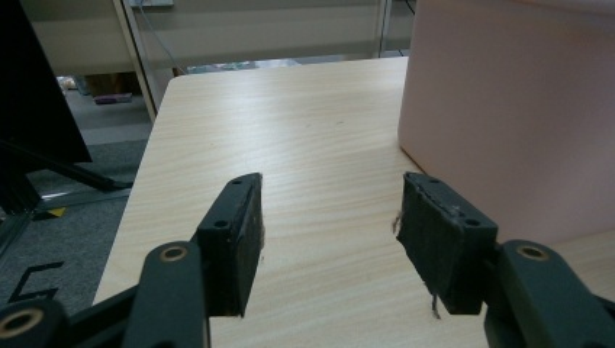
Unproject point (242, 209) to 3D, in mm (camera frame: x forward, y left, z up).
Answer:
(81, 17, -9)

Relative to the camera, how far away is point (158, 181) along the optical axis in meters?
0.248

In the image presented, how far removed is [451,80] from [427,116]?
38 mm

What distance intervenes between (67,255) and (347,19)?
152.3 centimetres

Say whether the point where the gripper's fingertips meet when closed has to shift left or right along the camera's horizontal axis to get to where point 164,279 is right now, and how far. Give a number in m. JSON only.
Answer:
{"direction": "left", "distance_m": 0.037}

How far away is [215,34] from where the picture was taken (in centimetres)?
148.9

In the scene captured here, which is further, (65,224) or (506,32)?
(65,224)

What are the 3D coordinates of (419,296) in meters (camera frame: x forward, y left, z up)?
(0.166, -0.060, -0.065)

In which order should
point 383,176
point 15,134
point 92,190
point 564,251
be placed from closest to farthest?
point 564,251 → point 383,176 → point 15,134 → point 92,190

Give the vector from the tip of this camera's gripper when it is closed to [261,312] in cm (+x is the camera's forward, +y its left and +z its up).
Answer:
(4.5, 3.3, -6.2)

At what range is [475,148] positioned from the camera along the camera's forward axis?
0.639 ft

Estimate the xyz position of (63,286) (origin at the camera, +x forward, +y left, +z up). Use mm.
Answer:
(912, 714, -328)

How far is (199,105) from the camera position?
1.209ft

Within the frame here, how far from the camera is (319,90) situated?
403 millimetres

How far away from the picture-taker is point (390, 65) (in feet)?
1.618

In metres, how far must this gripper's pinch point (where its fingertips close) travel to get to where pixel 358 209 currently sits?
0.113

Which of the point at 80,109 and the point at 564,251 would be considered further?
the point at 80,109

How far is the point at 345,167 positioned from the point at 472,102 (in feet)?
0.352

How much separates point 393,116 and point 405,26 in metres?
1.516

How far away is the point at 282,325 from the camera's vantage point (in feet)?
0.502

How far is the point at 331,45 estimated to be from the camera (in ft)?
5.331

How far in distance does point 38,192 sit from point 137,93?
1046 mm

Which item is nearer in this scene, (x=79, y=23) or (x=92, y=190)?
(x=92, y=190)

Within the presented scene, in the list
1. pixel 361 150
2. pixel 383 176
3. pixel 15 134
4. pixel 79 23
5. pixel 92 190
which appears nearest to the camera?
pixel 383 176

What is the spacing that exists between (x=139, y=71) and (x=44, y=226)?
31.32 inches

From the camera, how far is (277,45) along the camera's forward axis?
62.05 inches

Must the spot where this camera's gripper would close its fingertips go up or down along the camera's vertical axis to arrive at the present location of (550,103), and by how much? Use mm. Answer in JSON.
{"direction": "up", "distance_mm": 40}
